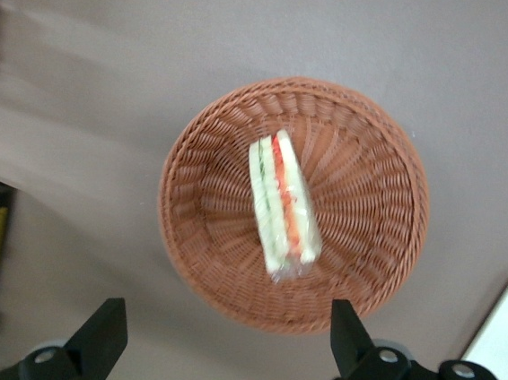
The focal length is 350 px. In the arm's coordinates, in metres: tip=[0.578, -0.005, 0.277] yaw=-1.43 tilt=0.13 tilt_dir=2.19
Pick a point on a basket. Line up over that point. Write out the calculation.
Basket: pixel (361, 168)
Where the gripper would land: (265, 204)
Gap right in the image ≈ 0.104 m
Gap up in the image ≈ 0.025 m
Image right, in the arm's axes = (cos(yaw), sin(yaw)) = (cos(-1.43), sin(-1.43)) = (0.140, -0.990)
Image up, in the arm's axes = (-sin(yaw), cos(yaw)) = (0.990, 0.140)
Move = gap right * image right + gap up * image up = 0.104 * (0.140, -0.990) + 0.025 * (0.990, 0.140) = (0.039, -0.099) m
Goal = tip + move = (0.578, -0.005) + (0.039, -0.099) = (0.617, -0.104) m
Distance to move = sqrt(0.039^2 + (-0.099)^2) = 0.106 m
Lined up before the move (within 0.02 m)? 0.106 >= 0.02, so no
